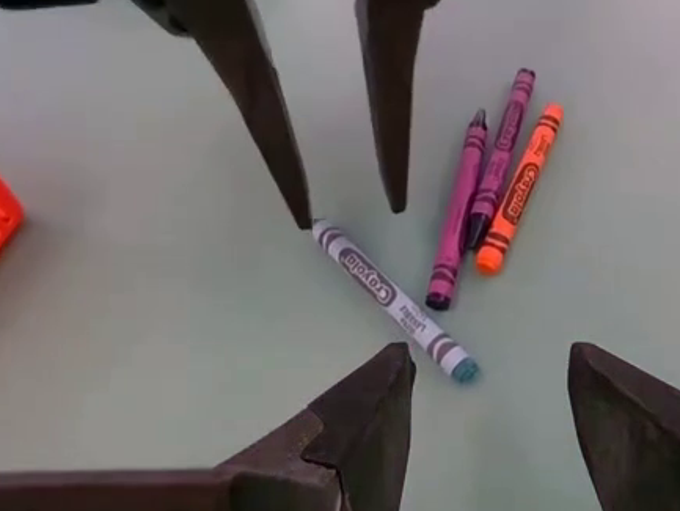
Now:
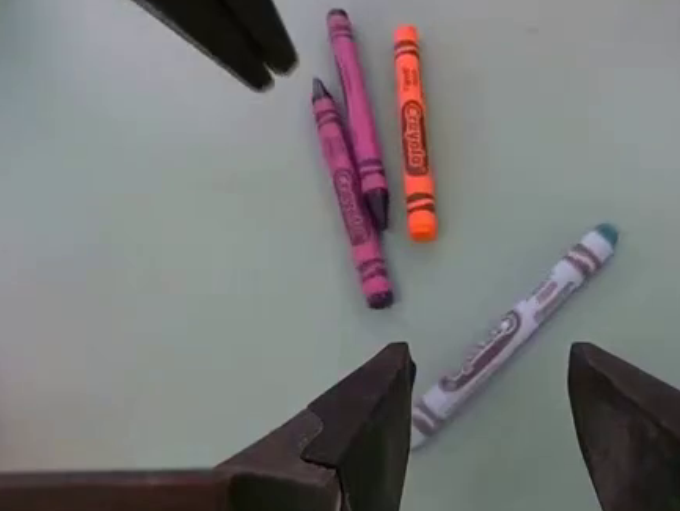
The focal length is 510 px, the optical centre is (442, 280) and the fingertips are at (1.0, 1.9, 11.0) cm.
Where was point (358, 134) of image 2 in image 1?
[493, 166]
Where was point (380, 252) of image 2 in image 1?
[458, 265]
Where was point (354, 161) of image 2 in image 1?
[477, 185]
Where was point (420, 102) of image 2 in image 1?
[539, 168]
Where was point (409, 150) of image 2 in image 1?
[513, 199]
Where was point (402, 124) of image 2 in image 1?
[517, 178]
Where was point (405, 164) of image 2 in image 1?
[504, 209]
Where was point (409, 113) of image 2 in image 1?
[527, 172]
